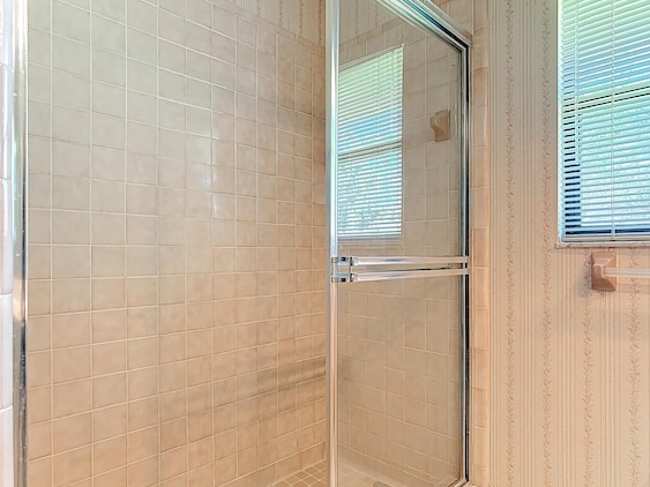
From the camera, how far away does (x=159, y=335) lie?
4.92ft

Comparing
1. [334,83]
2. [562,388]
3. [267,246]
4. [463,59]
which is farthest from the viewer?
[267,246]

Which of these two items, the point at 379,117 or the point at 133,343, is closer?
the point at 379,117

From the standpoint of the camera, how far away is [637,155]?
1154mm

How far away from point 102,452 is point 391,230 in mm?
1178

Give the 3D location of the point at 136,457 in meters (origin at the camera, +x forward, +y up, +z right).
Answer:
(1.43, -0.74, -0.64)

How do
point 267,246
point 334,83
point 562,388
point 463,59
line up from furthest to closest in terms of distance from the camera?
point 267,246, point 463,59, point 562,388, point 334,83

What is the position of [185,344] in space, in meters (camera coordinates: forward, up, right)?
(1.56, -0.38, -0.52)

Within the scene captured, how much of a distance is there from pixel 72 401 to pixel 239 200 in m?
0.90

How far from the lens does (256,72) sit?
1.78 meters

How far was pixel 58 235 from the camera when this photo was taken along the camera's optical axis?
1291 mm

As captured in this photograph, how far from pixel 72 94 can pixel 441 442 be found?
1.67 metres

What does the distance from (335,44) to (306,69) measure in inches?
37.7

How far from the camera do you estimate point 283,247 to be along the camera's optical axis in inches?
74.0

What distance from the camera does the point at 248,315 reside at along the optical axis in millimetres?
1748

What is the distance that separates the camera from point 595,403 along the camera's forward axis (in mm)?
1218

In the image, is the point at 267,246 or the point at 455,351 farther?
the point at 267,246

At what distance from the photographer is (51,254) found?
1.28 metres

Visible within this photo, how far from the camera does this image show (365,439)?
1190 millimetres

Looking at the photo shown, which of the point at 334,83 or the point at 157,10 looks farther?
the point at 157,10

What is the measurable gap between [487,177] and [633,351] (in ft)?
2.30

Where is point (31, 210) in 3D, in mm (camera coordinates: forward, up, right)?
(1246, 95, -856)

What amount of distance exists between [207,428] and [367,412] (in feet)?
2.41
